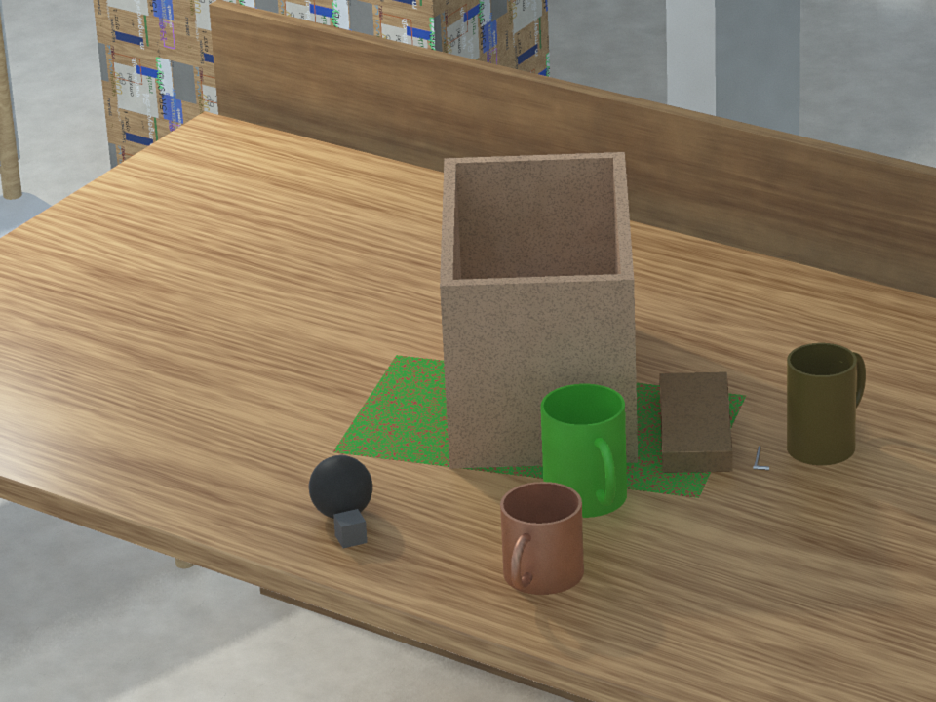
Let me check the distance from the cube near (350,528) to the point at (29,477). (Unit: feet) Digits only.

1.3

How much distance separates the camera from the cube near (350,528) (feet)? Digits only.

11.2

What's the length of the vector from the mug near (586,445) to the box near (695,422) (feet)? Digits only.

0.6

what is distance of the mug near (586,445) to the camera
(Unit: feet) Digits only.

11.2

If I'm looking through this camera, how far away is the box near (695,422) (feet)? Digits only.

11.7

